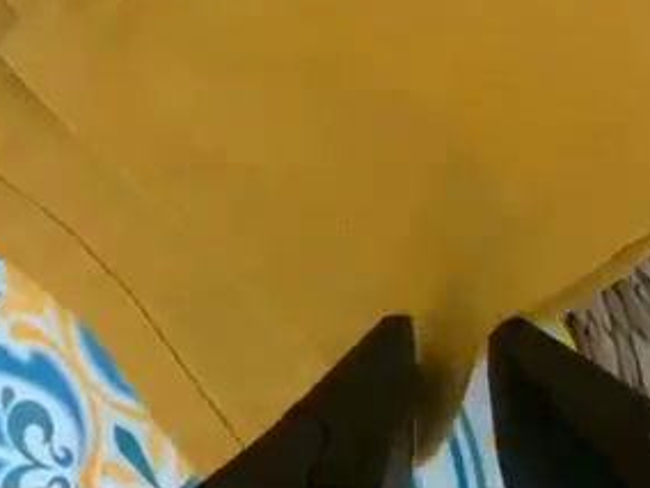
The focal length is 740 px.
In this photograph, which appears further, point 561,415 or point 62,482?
point 62,482

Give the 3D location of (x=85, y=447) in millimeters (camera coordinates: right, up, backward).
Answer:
(-57, -48, -183)

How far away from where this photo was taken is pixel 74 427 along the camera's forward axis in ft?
0.601

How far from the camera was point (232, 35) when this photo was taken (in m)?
0.145

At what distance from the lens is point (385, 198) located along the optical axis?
13.9cm

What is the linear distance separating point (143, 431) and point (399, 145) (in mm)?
93

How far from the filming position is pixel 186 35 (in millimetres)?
147

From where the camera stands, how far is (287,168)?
144 millimetres

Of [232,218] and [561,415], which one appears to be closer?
[561,415]

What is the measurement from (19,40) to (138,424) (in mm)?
90

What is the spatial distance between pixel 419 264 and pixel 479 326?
1.6 cm

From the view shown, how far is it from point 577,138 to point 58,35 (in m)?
0.106

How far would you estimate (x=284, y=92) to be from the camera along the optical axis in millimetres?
143

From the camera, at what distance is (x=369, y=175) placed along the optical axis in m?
0.139

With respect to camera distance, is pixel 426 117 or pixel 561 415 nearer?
pixel 561 415

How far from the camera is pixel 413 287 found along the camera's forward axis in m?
0.138

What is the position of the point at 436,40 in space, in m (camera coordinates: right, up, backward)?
(0.021, 0.037, -0.134)

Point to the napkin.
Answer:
(326, 347)
